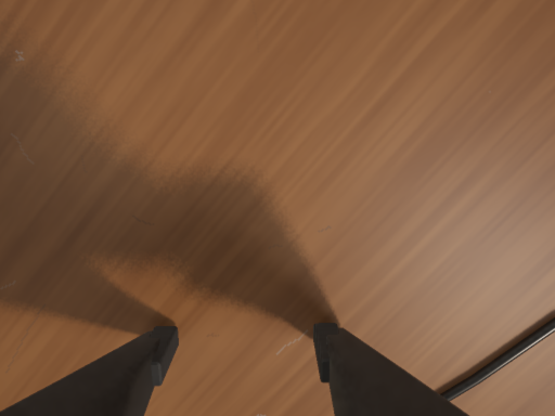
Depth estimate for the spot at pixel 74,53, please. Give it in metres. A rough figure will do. About 0.10 metres
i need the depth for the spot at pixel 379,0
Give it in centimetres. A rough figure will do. About 10 centimetres
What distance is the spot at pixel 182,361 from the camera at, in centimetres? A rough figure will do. About 12 centimetres
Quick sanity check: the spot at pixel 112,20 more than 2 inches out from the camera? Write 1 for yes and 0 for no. 1
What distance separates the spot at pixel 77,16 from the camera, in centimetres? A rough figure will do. About 10 centimetres
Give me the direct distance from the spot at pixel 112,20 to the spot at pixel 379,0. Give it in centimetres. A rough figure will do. About 7 centimetres
